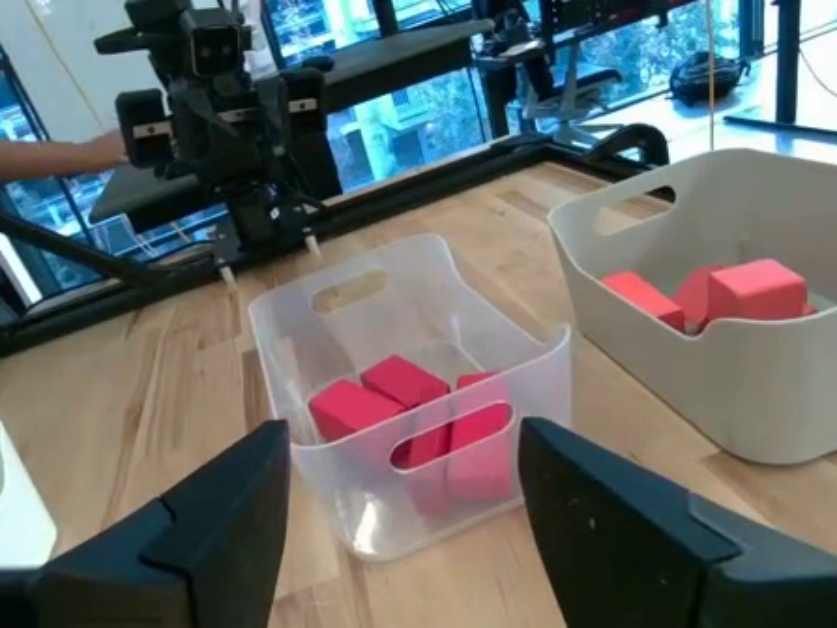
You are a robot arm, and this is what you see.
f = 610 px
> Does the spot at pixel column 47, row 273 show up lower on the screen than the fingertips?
No
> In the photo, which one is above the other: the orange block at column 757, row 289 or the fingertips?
The orange block at column 757, row 289
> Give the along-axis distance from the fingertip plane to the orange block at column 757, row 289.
Roughly 17.6 centimeters
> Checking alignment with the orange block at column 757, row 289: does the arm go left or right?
Right
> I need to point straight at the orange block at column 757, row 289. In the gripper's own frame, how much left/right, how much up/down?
Right by 17.8 centimeters, then down by 2.2 centimeters
